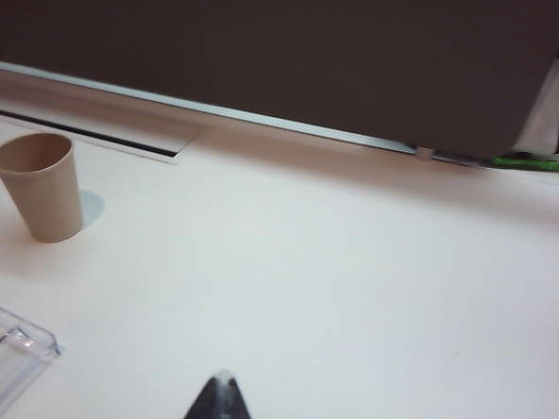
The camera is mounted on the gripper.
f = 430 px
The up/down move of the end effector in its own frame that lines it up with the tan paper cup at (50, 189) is 114 mm down.
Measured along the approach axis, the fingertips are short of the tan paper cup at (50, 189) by 295 mm.
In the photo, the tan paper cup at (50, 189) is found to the left of the gripper.
